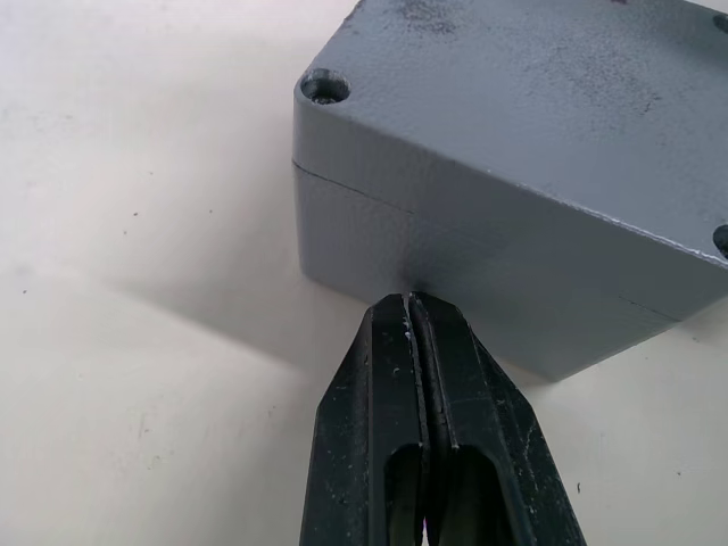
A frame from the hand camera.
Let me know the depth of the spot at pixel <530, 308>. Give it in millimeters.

83 mm

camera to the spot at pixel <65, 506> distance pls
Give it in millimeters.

82 mm

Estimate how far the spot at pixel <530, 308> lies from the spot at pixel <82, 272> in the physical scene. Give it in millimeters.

101 mm

